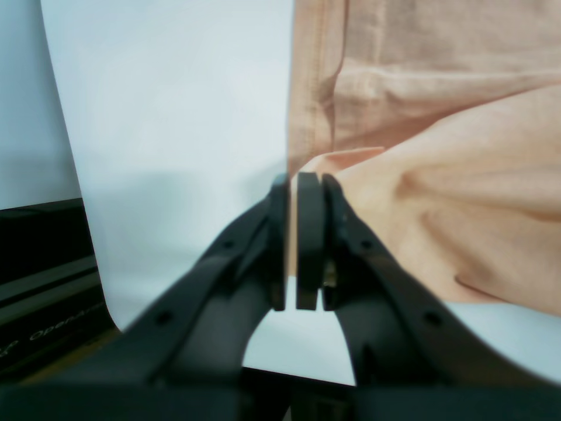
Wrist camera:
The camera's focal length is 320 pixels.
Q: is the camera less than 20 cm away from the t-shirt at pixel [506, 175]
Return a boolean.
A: True
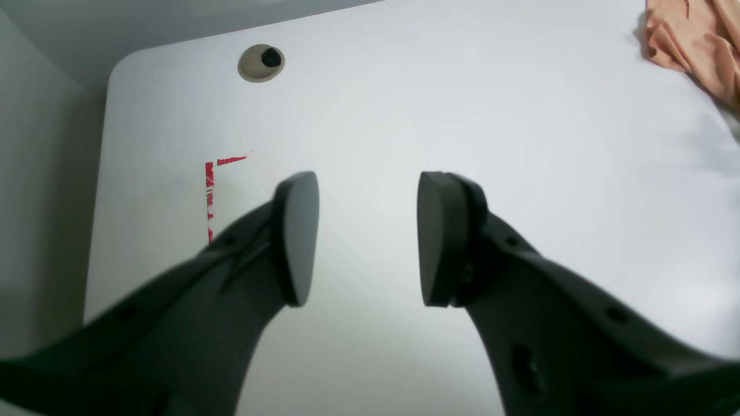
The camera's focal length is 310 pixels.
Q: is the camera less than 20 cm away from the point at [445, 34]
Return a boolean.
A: False
